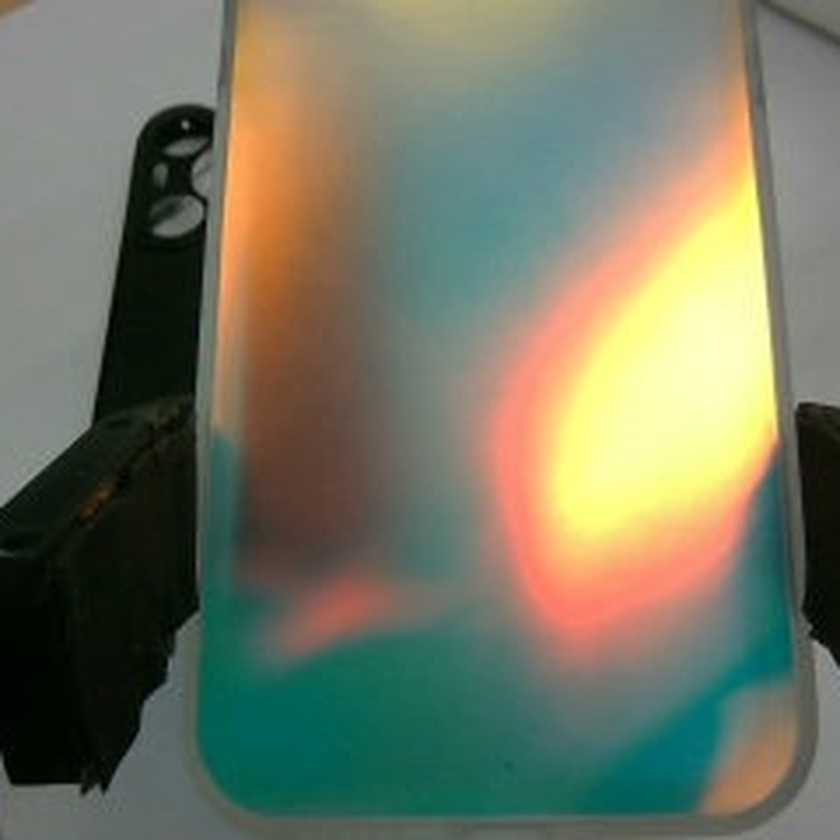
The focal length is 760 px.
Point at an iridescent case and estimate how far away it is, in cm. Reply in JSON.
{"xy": [505, 652], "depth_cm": 8.2}
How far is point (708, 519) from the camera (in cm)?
8.4
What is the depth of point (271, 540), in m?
0.085
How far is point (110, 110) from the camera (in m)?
0.270
